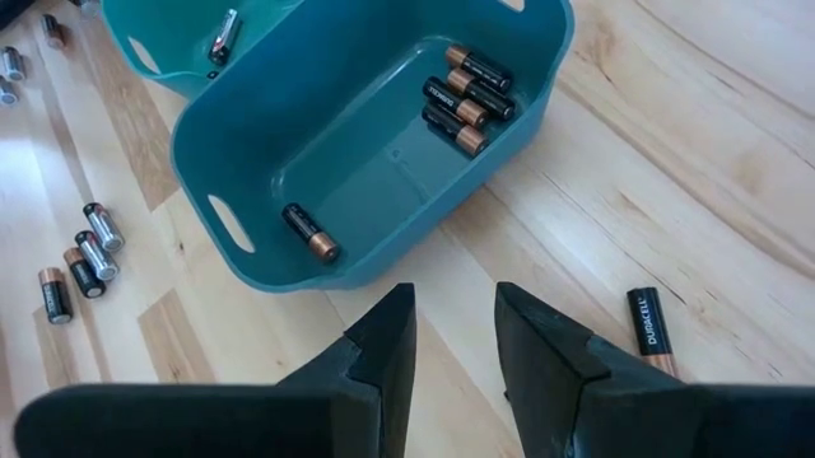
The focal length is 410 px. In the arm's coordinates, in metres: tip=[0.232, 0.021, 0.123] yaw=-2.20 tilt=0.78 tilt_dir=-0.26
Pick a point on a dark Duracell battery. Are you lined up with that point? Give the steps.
Dark Duracell battery: pixel (437, 90)
Going straight down, the gripper lands at: (511, 346)
Error right in the picture: about -0.034 m
Error up in the picture: about 0.160 m
Picture right, in the arm's axes = (cos(yaw), sin(yaw)) = (cos(-2.20), sin(-2.20)) = (-0.589, -0.808)
Picture up, in the arm's axes = (-sin(yaw), cos(yaw)) = (0.808, -0.589)
Move = error right * picture right + error up * picture up = -0.034 * (-0.589, -0.808) + 0.160 * (0.808, -0.589) = (0.149, -0.067) m
Target = tip + move = (0.232, 0.021) + (0.149, -0.067) = (0.381, -0.046) m
Length of the move = sqrt(0.149^2 + (-0.067)^2) = 0.163 m
Lined up (within 0.02 m)? 0.163 >= 0.02, so no
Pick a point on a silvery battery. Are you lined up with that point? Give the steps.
Silvery battery: pixel (97, 215)
Going straight down, the gripper lands at: (511, 346)
Error right in the picture: about -0.322 m
Error up in the picture: about 0.108 m
Picture right, in the arm's axes = (cos(yaw), sin(yaw)) = (cos(-2.20), sin(-2.20)) = (-0.589, -0.808)
Picture up, in the arm's axes = (-sin(yaw), cos(yaw)) = (0.808, -0.589)
Move = error right * picture right + error up * picture up = -0.322 * (-0.589, -0.808) + 0.108 * (0.808, -0.589) = (0.277, 0.197) m
Target = tip + move = (0.232, 0.021) + (0.277, 0.197) = (0.509, 0.218) m
Length of the move = sqrt(0.277^2 + 0.197^2) = 0.340 m
Lined up (within 0.02 m)? 0.340 >= 0.02, so no
